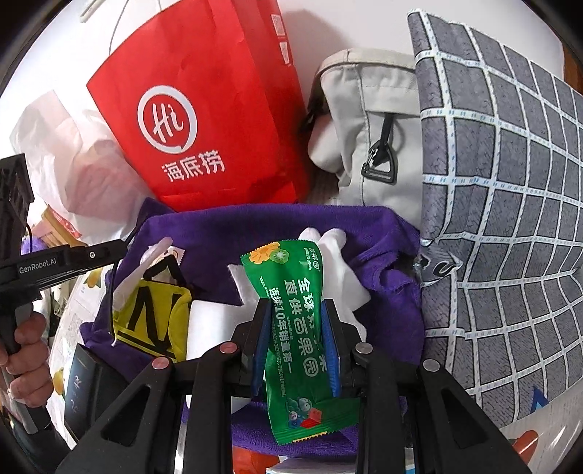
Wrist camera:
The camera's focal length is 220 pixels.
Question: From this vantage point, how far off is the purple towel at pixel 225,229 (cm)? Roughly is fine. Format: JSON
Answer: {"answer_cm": 25}

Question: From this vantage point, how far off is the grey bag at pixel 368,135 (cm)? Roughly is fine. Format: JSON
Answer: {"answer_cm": 18}

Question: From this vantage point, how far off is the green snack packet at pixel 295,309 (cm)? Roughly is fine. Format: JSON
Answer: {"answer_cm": 12}

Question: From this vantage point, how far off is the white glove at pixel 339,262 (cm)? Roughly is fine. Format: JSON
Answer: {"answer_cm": 15}

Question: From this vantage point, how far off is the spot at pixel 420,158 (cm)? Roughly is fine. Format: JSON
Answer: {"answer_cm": 16}

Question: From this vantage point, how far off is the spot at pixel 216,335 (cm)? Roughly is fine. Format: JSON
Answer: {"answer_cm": 12}

